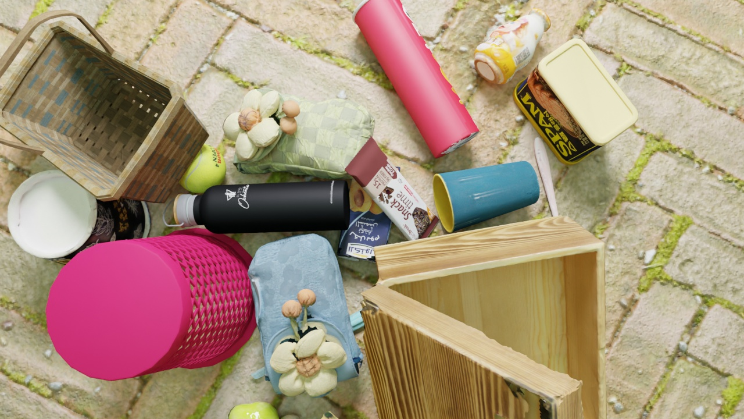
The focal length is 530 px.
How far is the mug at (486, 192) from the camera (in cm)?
69.1
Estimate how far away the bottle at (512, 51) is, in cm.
71.5
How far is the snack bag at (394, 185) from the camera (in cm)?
67.3
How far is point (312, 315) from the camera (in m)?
0.582
